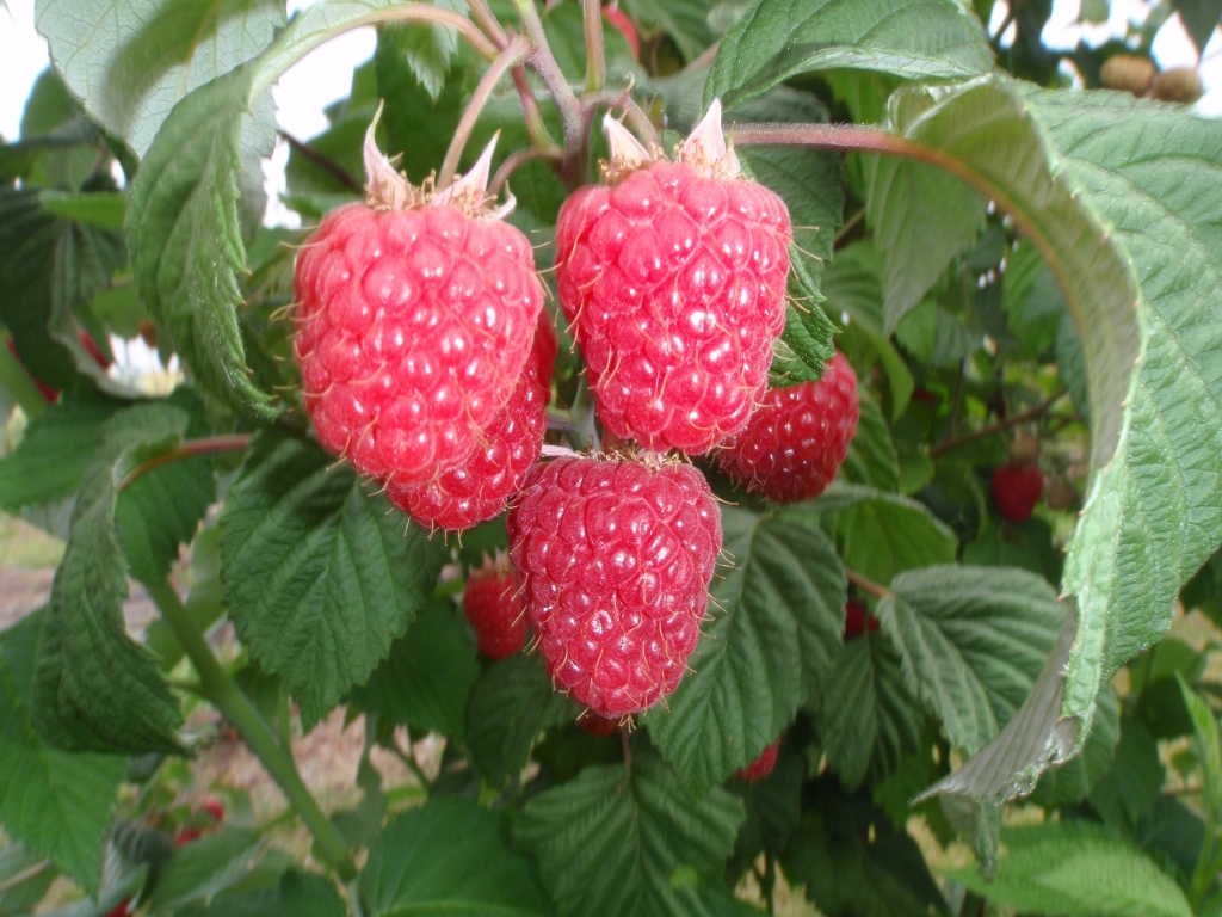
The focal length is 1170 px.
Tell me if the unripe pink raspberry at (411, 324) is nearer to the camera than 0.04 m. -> no
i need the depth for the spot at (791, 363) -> Roughly 0.118 m from the viewpoint.
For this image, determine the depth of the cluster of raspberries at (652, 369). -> Roughly 0.103 m.
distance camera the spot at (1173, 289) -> It's 0.092 m away.
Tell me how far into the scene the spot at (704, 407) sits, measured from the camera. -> Roughly 0.104 m.
